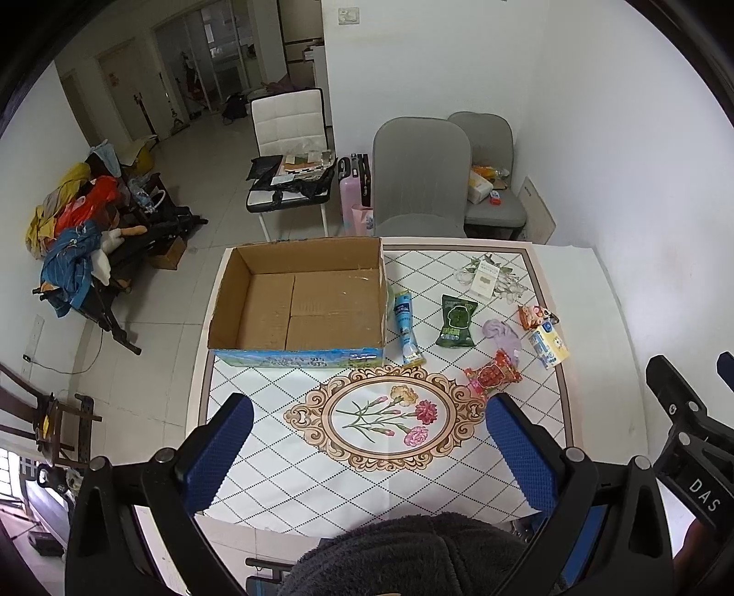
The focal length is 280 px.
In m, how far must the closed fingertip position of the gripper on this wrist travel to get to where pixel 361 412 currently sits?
0.419

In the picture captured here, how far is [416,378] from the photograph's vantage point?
0.549 m

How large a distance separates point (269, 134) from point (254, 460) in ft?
5.071

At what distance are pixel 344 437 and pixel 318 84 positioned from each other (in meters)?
2.779

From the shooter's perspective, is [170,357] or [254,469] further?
[170,357]

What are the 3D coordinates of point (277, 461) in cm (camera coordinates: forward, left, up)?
(46.9, 17.8, -29.1)

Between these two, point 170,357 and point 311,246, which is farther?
point 170,357

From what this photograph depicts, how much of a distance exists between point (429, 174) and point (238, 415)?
110.6 centimetres

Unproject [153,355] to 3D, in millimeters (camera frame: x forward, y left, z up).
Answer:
(1322, 1309, -261)

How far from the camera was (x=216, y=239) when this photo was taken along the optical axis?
5.667 feet

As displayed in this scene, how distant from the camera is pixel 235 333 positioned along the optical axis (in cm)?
57.6

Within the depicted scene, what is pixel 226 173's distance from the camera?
2.149 m

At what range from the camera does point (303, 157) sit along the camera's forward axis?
134.5 centimetres

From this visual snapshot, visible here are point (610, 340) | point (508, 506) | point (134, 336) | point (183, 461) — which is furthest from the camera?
point (134, 336)

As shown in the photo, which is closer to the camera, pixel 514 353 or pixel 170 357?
pixel 514 353

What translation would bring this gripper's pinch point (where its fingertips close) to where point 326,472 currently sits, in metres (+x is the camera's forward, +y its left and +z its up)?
(0.332, 0.079, -0.266)

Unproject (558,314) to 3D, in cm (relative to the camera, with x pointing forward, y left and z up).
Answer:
(60.7, -48.5, -0.6)

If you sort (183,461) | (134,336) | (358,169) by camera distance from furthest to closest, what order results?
(134,336) → (358,169) → (183,461)

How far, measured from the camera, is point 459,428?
49.6cm

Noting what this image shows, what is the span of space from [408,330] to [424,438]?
220mm

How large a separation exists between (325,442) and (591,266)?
0.904m

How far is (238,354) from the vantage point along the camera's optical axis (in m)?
0.470

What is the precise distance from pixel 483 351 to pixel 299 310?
1.361 feet

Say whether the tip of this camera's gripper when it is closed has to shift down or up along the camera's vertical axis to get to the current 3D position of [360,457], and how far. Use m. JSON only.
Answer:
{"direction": "down", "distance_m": 0.238}

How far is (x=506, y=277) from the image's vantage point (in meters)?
0.660

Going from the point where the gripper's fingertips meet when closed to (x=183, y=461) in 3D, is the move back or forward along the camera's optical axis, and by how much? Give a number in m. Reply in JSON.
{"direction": "back", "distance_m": 0.067}

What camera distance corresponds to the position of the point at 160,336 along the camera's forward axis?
1.381 metres
